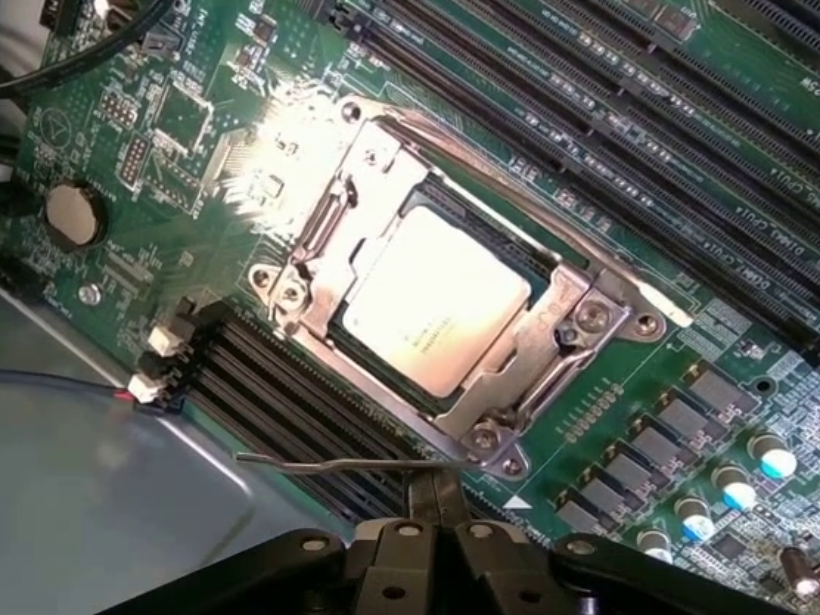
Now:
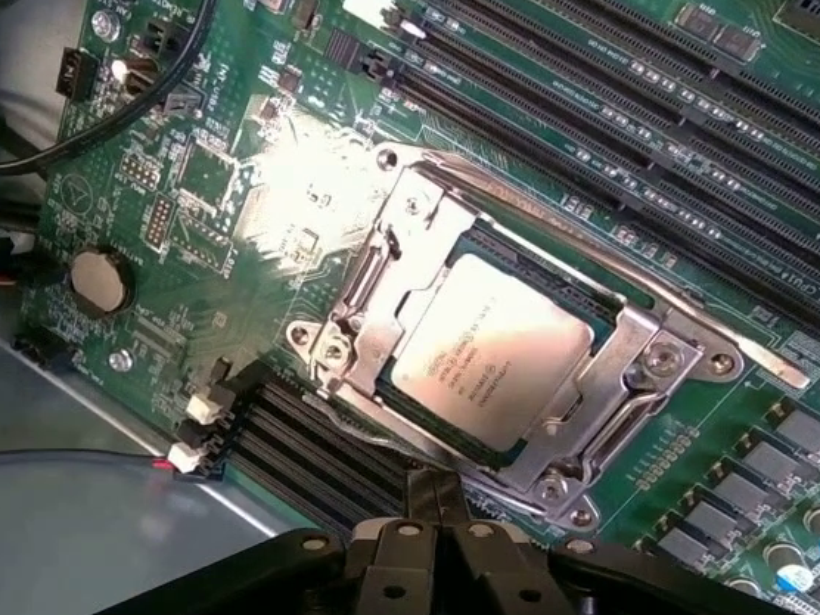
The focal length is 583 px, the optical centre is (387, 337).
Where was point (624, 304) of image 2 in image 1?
[559, 262]
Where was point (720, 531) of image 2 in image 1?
[635, 483]
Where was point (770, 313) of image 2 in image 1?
[692, 280]
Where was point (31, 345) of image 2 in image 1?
[3, 274]
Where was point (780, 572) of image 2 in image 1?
[686, 522]
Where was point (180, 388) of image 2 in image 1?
[145, 324]
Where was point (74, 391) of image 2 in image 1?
[42, 321]
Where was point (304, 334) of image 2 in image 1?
[265, 277]
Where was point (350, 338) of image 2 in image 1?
[307, 282]
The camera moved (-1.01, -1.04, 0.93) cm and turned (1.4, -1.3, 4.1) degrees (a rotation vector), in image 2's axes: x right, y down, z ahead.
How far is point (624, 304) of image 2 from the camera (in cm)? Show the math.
Same point in image 1: (559, 262)
Lens distortion: small
With the camera's turn undone = (559, 262) rotated by (-1.4, 1.3, -4.1) degrees = (568, 263)
Parallax in x = 568 - 624 = -56 px
Pixels from centre = 568 - 387 = 181 px
Depth = (focal length × move right - pixels from centre × move ahead) / parallax = (583 × (-1.01) - 181 × 0.93) / (-56) = (-588.83 - 168.33) / (-56) = -757.16 / (-56) = 13.5 cm
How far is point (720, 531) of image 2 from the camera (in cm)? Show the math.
Same point in image 1: (635, 483)
Lens distortion: small
With the camera's turn undone = (635, 483) rotated by (-1.4, 1.3, -4.1) degrees = (663, 481)
Parallax in x = 663 - 720 = -57 px
Pixels from centre = 663 - 387 = 276 px
Depth = (focal length × move right - pixels from centre × move ahead) / parallax = (583 × (-1.01) - 276 × 0.93) / (-57) = (-588.83 - 256.68) / (-57) = -845.51 / (-57) = 14.8 cm
